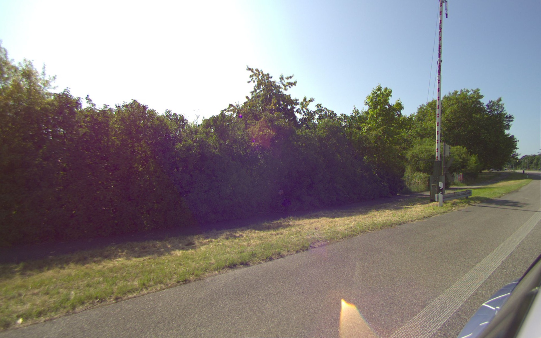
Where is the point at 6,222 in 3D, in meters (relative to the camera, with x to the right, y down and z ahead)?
(-6.04, 1.27, 6.47)

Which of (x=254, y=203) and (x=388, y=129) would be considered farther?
(x=388, y=129)

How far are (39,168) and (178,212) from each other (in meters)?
3.73

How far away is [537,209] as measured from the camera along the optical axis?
10.5 meters

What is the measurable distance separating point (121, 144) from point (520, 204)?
15.9 m

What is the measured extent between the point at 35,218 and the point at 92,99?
401 cm

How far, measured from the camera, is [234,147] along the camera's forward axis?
11401 mm

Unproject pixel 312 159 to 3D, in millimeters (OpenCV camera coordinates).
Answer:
(2294, -332, 14244)

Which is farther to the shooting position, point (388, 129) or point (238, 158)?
point (388, 129)

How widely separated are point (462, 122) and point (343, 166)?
175 feet

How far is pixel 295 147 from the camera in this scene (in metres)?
13.7

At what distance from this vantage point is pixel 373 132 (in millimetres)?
17207

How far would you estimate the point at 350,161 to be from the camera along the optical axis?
15922mm

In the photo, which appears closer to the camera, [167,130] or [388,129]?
[167,130]

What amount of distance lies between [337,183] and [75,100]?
1194 centimetres

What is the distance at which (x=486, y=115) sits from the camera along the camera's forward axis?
163 ft

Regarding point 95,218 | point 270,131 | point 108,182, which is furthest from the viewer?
point 270,131

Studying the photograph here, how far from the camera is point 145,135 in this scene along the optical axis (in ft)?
28.1

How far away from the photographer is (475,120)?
5149 cm

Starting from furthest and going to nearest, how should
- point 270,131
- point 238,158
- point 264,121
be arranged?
point 264,121 → point 270,131 → point 238,158

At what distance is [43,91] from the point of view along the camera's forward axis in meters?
7.96

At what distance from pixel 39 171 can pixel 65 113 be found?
71.7 inches

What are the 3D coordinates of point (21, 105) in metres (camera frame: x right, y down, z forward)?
(-6.46, -1.52, 7.37)
